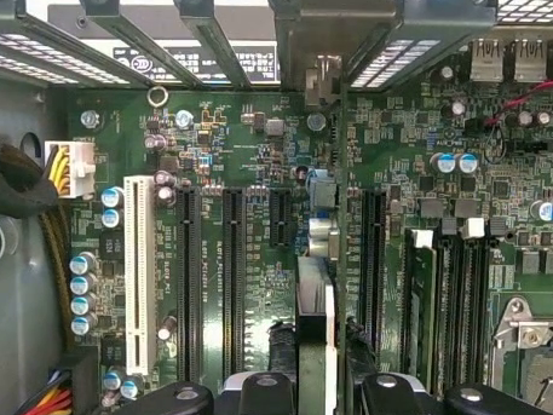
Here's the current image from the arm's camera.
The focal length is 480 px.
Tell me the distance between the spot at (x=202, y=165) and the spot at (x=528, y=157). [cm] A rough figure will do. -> Approximately 14 cm
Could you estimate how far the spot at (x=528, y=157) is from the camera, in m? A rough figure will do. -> Approximately 0.21 m
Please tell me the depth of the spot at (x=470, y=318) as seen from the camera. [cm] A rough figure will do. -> Approximately 21 cm
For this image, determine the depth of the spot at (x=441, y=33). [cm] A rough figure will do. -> Approximately 11 cm
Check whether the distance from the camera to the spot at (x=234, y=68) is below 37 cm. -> Yes
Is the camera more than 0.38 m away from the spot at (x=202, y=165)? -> No
